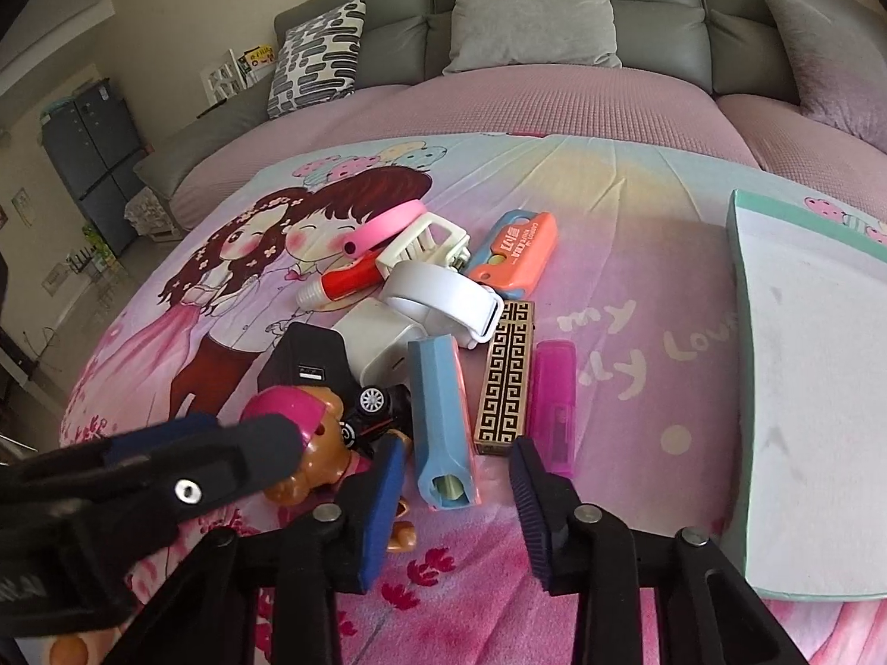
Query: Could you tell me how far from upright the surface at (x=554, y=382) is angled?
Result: 89°
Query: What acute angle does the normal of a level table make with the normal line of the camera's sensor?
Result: 42°
